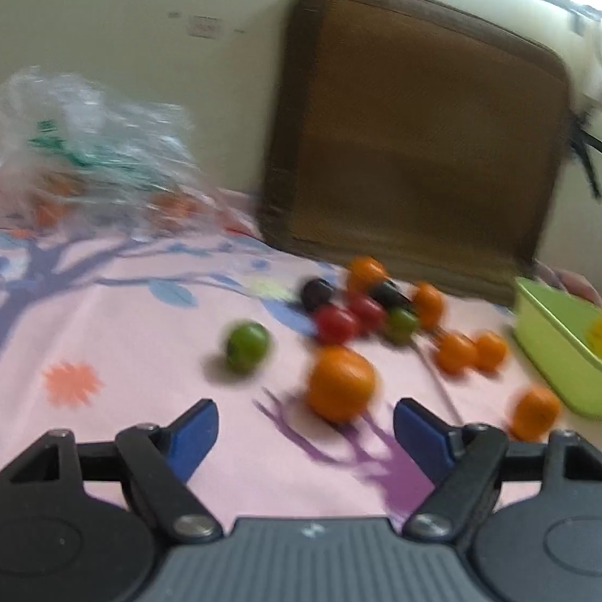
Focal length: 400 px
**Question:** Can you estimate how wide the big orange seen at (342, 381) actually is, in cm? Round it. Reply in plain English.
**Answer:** A grasp on the big orange seen at (342, 381) requires a jaw opening of about 3 cm.

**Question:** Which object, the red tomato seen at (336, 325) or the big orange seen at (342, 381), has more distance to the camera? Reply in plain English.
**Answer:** Of the red tomato seen at (336, 325) and the big orange seen at (342, 381), the more remote from the camera is the red tomato.

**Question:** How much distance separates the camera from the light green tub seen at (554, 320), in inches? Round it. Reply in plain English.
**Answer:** In camera coordinates, the light green tub seen at (554, 320) has a depth of 11 in.

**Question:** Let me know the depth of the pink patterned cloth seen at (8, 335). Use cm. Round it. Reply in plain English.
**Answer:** The estimated depth of the pink patterned cloth seen at (8, 335) from the camera is 18 cm.

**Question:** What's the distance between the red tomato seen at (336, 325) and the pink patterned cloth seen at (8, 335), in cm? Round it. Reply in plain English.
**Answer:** The red tomato seen at (336, 325) and the pink patterned cloth seen at (8, 335) sit about 20 cm from each other.

